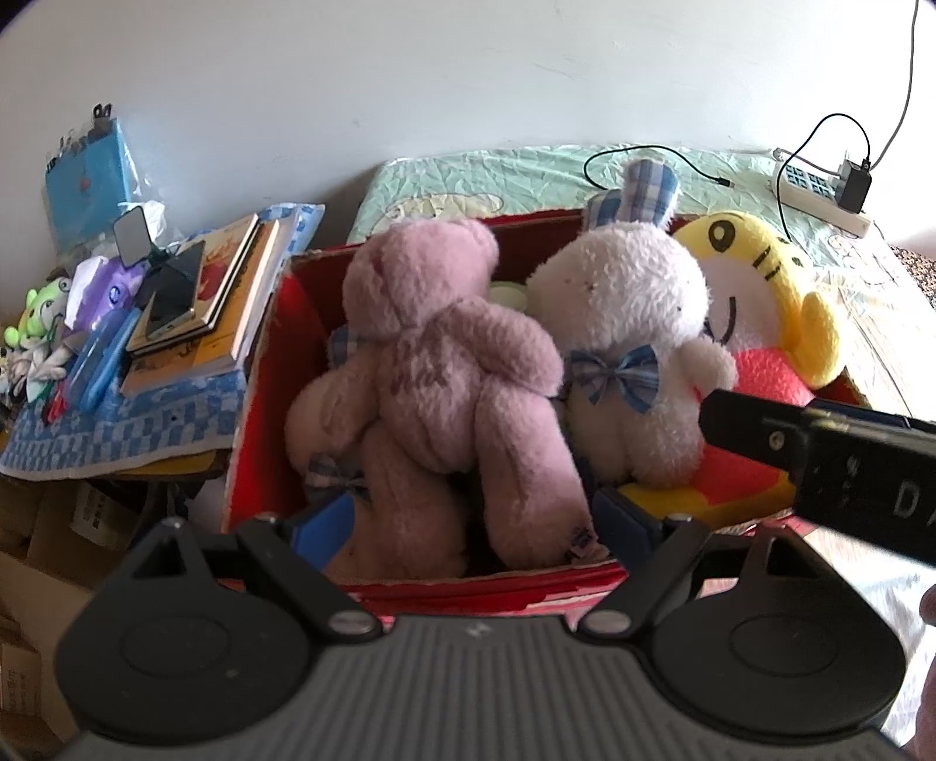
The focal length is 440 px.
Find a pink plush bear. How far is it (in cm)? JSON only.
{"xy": [453, 379], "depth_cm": 15.6}
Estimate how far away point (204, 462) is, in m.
0.333
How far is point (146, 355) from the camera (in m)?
0.399
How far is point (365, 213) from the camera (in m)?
0.501
